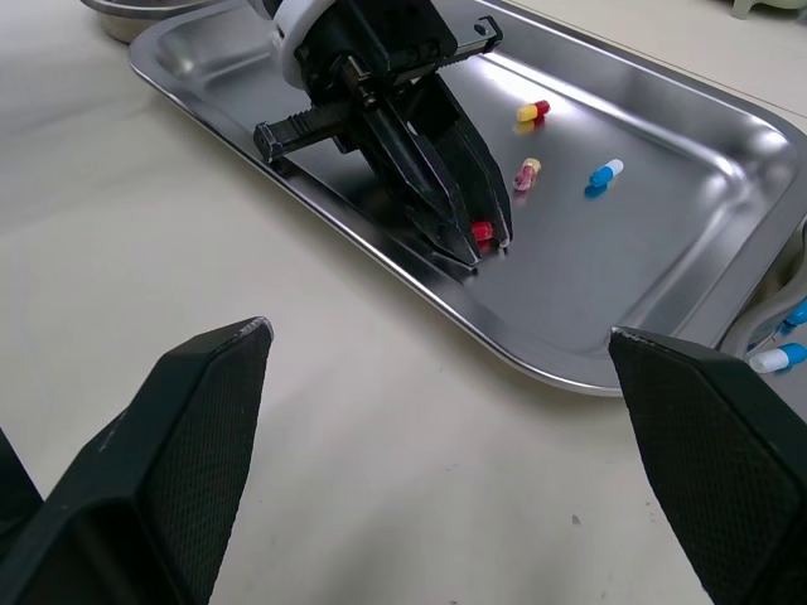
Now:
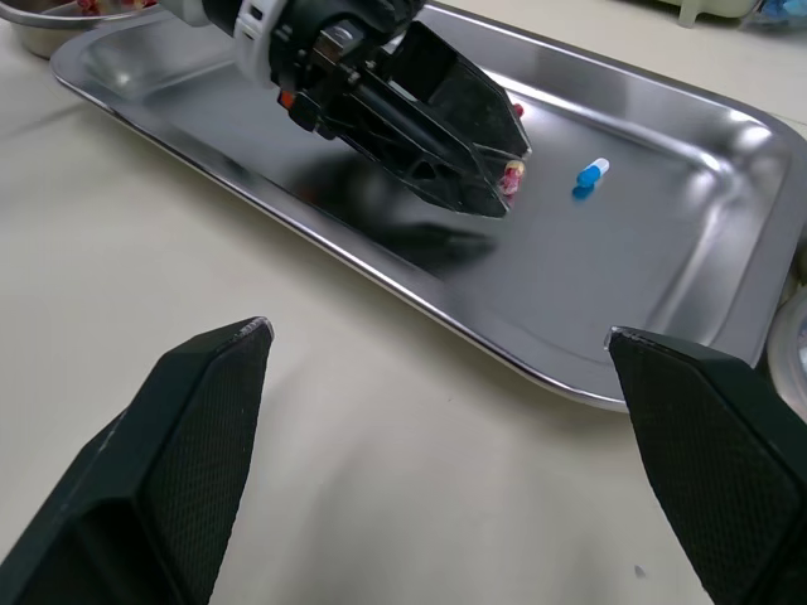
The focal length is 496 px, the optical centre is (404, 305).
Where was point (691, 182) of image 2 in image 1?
[704, 185]
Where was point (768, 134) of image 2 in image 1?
[783, 141]
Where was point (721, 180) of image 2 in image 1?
[732, 185]
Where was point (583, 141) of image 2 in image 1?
[605, 140]
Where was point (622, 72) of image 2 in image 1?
[653, 74]
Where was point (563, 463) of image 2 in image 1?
[529, 429]
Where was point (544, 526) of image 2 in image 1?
[504, 477]
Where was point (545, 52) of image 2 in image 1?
[577, 49]
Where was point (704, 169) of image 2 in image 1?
[717, 173]
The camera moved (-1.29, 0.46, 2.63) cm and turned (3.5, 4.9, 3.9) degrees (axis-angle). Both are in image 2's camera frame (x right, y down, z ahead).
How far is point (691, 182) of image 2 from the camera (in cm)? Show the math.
Match in image 1: (704, 185)
Lens distortion: small
With the camera's turn undone = (704, 185) rotated by (-3.5, -4.9, -3.9) degrees = (638, 204)
Disparity in x = 638 - 691 = -53 px
Pixels from centre = 638 - 404 = 234 px
Depth = (focal length × move right - pixels from centre × move ahead) / disparity = (496 × (-1.29) - 234 × 2.63) / (-53) = (-639.84 - 615.42) / (-53) = -1255.26 / (-53) = 23.7 cm
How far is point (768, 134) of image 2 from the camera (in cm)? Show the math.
Match in image 1: (783, 141)
Lens distortion: small
With the camera's turn undone = (783, 141) rotated by (-3.5, -4.9, -3.9) degrees = (704, 160)
Disparity in x = 704 - 768 = -64 px
Pixels from centre = 704 - 404 = 300 px
Depth = (focal length × move right - pixels from centre × move ahead) / disparity = (496 × (-1.29) - 300 × 2.63) / (-64) = (-639.84 - 789) / (-64) = -1428.84 / (-64) = 22.3 cm
